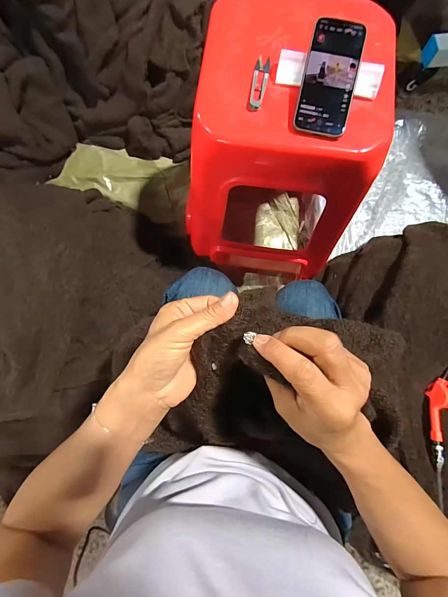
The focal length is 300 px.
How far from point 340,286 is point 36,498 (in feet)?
2.456

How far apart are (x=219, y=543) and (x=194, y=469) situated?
0.469 ft

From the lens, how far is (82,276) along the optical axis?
632 millimetres

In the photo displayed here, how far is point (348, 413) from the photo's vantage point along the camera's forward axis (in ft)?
0.705

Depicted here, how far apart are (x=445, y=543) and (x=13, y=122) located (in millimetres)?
1203

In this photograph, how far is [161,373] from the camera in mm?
253

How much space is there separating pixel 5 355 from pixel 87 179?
0.668 metres

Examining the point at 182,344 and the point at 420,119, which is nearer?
the point at 182,344

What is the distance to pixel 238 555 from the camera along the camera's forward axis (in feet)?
0.761

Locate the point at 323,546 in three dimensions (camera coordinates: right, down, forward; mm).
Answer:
(83, 207, 253)

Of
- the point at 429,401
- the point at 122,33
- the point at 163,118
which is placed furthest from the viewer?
the point at 163,118

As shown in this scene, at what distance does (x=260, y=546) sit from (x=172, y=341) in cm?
17.9

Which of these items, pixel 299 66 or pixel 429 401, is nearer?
pixel 299 66

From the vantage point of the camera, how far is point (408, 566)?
10.79 inches

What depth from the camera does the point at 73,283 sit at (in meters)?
0.608

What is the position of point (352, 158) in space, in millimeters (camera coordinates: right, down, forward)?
(190, -208, 449)

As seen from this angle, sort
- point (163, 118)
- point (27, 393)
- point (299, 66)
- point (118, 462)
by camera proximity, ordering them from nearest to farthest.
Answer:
point (118, 462), point (299, 66), point (27, 393), point (163, 118)

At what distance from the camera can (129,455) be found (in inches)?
11.23

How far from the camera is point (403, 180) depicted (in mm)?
1001

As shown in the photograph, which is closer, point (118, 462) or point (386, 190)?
point (118, 462)

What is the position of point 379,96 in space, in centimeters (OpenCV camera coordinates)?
(23.6, -30.6, 46.0)

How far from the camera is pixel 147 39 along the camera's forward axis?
81.7cm

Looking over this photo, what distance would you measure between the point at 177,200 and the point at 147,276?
1.167 ft
